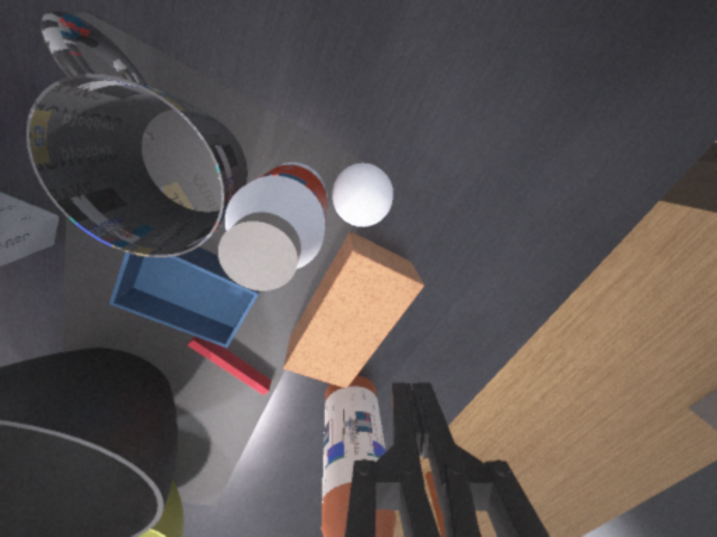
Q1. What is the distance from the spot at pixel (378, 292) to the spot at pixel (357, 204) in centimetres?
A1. 7.0 centimeters

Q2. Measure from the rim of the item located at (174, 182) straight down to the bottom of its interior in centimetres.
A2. 6.6 centimeters

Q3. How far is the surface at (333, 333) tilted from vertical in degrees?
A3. 90°

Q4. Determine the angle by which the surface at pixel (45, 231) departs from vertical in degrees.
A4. 0°

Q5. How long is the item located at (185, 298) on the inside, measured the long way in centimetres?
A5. 8.8 centimeters

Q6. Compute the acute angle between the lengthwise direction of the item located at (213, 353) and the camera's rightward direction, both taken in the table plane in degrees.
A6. 53°

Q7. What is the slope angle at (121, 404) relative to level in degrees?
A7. 72°

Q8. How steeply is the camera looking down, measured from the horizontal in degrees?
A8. 62°

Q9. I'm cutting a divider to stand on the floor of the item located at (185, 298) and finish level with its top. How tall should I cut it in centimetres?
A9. 2.3 centimeters

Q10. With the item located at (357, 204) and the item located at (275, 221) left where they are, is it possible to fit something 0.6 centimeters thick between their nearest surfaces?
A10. No

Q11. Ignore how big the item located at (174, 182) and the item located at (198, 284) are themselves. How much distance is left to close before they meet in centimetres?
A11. 2.2 centimeters

